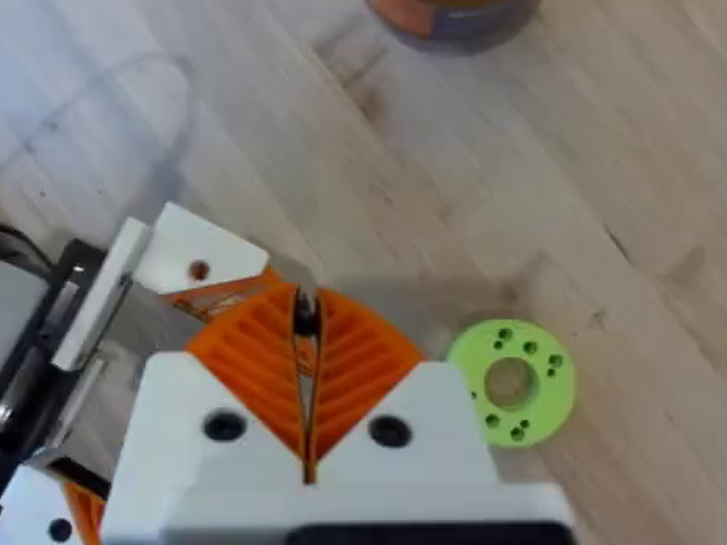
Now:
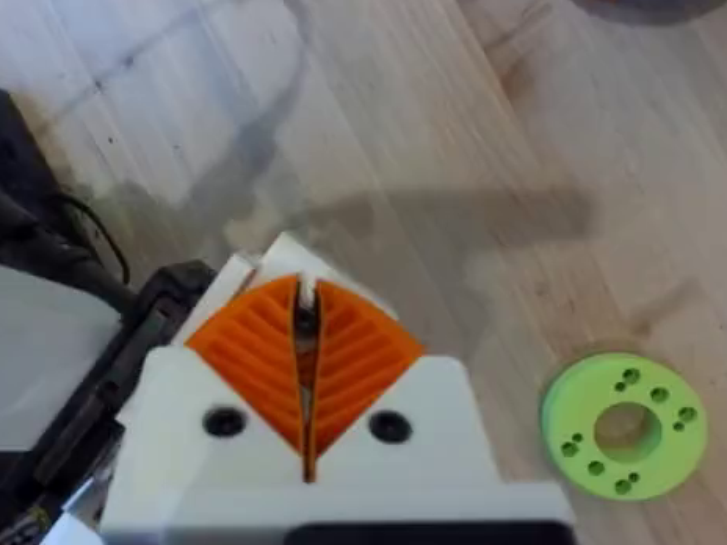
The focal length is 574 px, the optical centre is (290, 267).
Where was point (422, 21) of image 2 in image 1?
[292, 69]
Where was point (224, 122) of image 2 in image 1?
[139, 167]
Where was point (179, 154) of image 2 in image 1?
[102, 198]
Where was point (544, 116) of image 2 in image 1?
[399, 132]
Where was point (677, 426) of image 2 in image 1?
[550, 373]
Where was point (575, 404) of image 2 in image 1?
[466, 366]
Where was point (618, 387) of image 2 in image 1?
[496, 345]
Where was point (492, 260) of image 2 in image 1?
[377, 254]
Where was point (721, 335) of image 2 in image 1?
[572, 292]
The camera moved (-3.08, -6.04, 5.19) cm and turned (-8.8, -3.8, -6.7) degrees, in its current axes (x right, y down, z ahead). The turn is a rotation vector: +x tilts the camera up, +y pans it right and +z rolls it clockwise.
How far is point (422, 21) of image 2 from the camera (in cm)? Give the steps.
Match in image 1: (292, 69)
Lens distortion: small
Without the rotation = (292, 69) rotated by (8.8, 3.8, 6.7) degrees = (362, -33)
Shift in x = 362 − 422 = -60 px
Pixels from centre = 362 − 290 = 72 px
Depth = (focal length × move right − pixels from centre × move ahead) ÷ shift = (574 × (-3.08) − 72 × 5.19) ÷ (-60) = (-1767.92 − 373.68) ÷ (-60) = -2141.6 ÷ (-60) = 35.7 cm
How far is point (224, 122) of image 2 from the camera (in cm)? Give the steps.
Match in image 1: (139, 167)
Lens distortion: small
Without the rotation = (139, 167) rotated by (8.8, 3.8, 6.7) degrees = (192, 60)
Shift in y = 60 − 122 = -62 px
Pixels from centre = 60 − 267 = -207 px
Depth = (focal length × move down − pixels from centre × move ahead) ÷ shift = (574 × (-6.04) − (-207) × 5.19) ÷ (-62) = (-3466.96 − (-1074.33)) ÷ (-62) = -2392.63 ÷ (-62) = 38.6 cm
